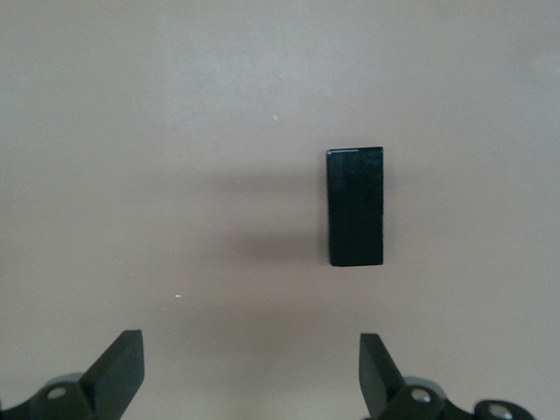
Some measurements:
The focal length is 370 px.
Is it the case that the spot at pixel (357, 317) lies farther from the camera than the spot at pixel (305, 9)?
yes
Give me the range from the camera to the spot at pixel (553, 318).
52.4 cm
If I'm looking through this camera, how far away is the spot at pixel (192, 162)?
47.0 cm
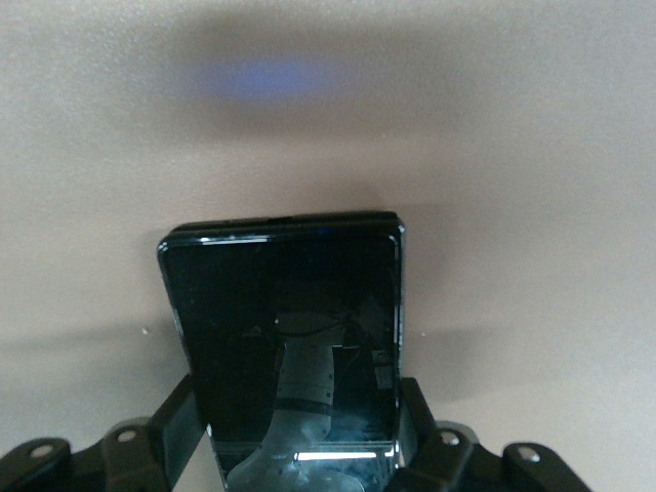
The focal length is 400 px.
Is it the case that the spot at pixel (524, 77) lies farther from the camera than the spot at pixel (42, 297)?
no
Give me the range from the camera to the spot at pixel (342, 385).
13.5 cm
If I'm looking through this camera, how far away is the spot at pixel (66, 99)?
10.1 cm
